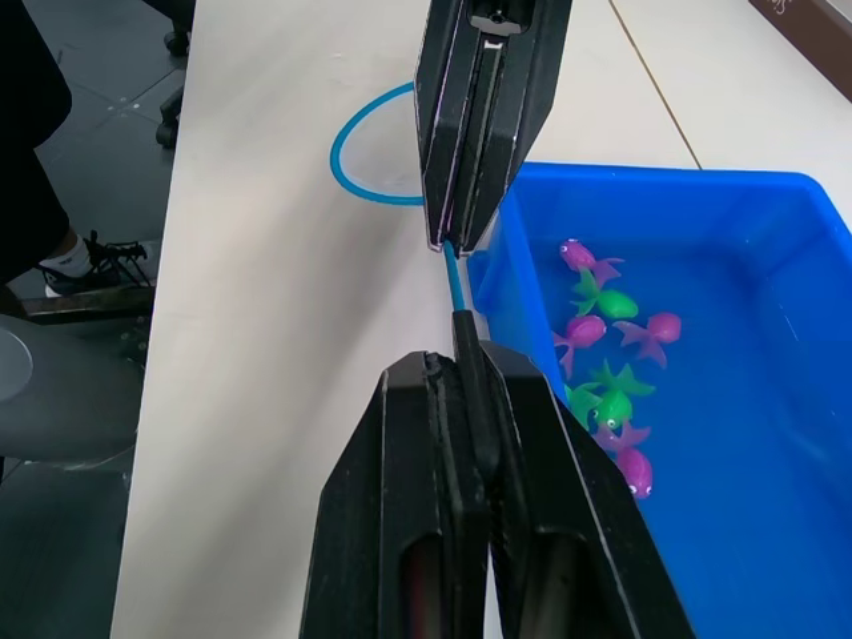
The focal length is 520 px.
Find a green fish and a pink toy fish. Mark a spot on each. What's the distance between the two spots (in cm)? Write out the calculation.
Green fish: at (614, 302), depth ≈ 28.5 cm
Pink toy fish: at (663, 326), depth ≈ 28.3 cm
Gap in the image plane ≈ 3.0 cm
Depth gap = 28.5 - 28.3 = 0.2 cm
Total distance = √(gap in the image plane² + depth gap²) = √(3.0² + 0.2²) = 3.0 cm
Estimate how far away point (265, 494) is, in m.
0.234
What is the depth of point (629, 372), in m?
0.270
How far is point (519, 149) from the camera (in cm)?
10.8
